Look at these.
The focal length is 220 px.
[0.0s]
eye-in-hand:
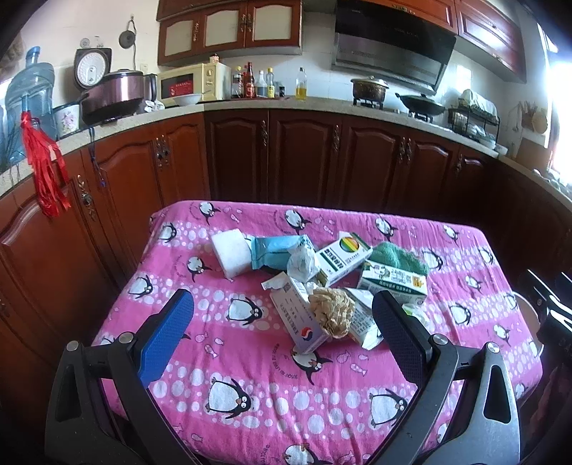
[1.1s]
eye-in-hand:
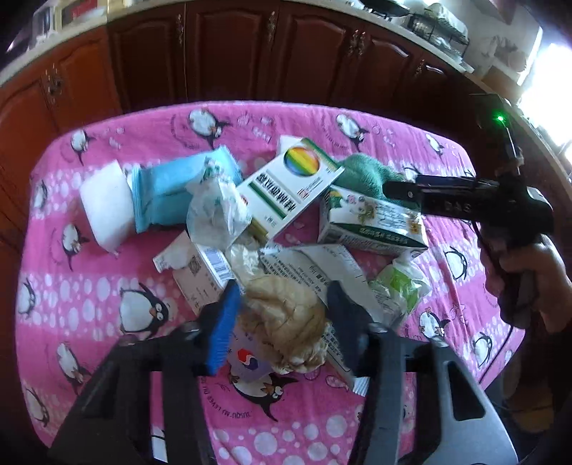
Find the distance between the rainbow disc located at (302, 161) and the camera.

approx. 7.7 inches

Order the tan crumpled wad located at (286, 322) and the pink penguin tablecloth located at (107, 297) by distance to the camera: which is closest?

the tan crumpled wad

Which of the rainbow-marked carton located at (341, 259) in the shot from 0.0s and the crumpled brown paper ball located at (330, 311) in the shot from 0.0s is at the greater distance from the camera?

the rainbow-marked carton

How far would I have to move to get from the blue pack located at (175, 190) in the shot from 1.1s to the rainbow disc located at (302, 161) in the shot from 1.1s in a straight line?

approx. 4.6 inches

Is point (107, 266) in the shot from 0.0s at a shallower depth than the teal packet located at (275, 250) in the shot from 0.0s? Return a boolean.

false

